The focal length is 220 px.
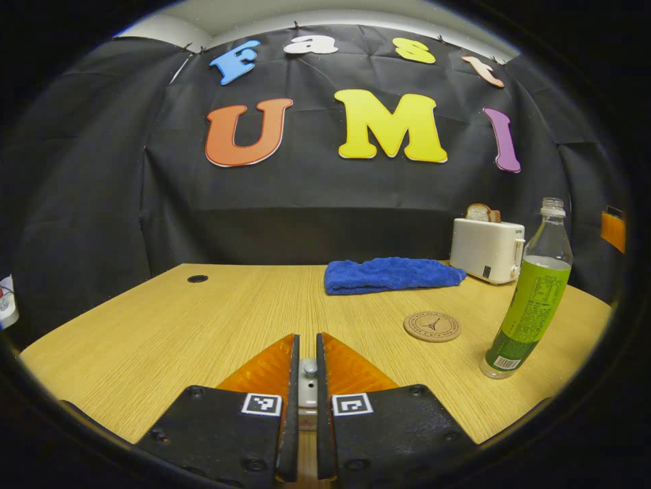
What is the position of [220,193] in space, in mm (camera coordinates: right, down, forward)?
(-310, -173, 574)

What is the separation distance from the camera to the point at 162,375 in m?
0.133

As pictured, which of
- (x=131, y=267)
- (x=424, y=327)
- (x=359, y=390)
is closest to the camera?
(x=359, y=390)

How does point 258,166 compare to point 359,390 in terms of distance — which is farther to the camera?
point 258,166

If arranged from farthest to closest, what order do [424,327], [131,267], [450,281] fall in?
[131,267] > [450,281] > [424,327]

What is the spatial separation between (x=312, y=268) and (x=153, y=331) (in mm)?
414

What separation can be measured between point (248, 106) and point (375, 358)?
0.830m

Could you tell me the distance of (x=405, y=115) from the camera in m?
0.522

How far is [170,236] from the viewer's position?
1.940 feet

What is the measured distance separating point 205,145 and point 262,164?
240 millimetres

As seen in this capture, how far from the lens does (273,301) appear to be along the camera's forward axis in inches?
14.14

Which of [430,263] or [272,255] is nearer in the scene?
[430,263]

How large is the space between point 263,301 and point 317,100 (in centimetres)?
67.0

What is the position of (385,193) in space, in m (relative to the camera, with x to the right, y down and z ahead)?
(0.165, -0.157, 0.559)

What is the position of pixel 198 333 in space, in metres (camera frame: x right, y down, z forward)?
(-0.168, 0.135, 0.231)

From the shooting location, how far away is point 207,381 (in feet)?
0.477

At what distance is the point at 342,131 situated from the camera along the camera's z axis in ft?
1.812

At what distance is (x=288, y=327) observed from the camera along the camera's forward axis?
274mm

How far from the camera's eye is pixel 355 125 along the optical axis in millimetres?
544

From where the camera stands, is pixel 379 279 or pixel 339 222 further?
pixel 339 222

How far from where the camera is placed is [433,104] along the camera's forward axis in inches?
19.82

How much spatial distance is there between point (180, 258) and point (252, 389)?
69.7 centimetres

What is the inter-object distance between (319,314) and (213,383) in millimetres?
199
